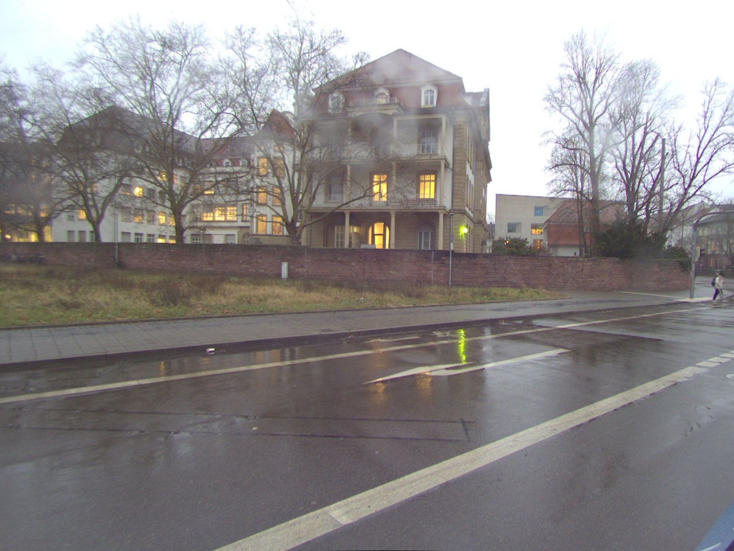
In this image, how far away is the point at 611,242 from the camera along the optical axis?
32198 millimetres

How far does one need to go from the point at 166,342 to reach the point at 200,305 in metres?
4.33

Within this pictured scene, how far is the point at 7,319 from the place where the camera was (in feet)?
30.6

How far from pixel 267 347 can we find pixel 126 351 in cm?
240

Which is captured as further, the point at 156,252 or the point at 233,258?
the point at 156,252

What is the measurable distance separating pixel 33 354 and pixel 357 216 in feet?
128

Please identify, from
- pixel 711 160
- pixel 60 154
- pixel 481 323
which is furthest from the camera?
pixel 60 154

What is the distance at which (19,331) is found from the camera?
8.83 m

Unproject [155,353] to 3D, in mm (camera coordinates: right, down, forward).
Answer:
(-3562, 1268, 7864)

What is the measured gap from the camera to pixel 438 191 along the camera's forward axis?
42.9m

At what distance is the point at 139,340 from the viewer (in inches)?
333

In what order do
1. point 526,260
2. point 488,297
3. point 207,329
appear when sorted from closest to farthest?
point 207,329 → point 488,297 → point 526,260

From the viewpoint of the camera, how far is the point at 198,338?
883 centimetres

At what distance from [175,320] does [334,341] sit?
12.8 ft

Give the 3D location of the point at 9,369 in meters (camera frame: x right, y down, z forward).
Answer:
(-5.05, 1.28, 6.69)

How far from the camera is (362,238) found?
148 feet

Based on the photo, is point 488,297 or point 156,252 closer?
point 488,297

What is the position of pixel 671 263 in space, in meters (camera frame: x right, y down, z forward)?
(23.83, -0.89, 34.57)

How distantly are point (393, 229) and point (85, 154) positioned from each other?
87.5 ft

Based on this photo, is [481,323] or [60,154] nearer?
[481,323]

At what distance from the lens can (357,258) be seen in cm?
3188

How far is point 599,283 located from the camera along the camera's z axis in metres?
31.3

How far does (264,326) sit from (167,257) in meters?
31.1
